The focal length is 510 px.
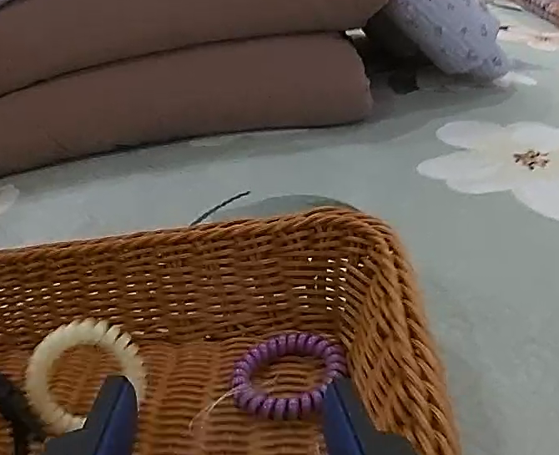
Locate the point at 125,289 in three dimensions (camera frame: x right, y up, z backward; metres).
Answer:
(-0.086, -0.034, -0.277)

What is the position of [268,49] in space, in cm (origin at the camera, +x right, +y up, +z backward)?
(-1.0, 19.3, -53.6)

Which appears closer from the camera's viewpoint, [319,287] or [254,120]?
[319,287]

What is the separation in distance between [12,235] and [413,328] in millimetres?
407

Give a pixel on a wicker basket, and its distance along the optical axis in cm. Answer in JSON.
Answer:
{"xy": [410, 339], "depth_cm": 18.2}

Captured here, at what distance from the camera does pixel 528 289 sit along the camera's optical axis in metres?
0.283

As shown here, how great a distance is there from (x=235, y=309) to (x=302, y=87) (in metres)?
0.328

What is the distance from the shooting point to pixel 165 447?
0.208 metres

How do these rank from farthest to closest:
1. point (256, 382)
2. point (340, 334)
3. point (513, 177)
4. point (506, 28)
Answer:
point (506, 28) → point (513, 177) → point (340, 334) → point (256, 382)

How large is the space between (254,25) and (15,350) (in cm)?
40.6

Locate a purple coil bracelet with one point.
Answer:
[289, 372]

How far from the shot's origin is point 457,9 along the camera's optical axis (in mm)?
531

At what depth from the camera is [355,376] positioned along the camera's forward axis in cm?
22.4

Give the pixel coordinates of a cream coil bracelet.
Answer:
(84, 364)

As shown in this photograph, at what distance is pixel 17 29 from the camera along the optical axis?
1.677ft

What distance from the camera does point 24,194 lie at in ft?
1.751

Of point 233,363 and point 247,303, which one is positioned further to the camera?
point 247,303

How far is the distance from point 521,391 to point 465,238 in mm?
136

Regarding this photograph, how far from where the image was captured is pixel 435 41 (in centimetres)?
56.3

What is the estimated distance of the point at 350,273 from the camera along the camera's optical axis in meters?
0.255
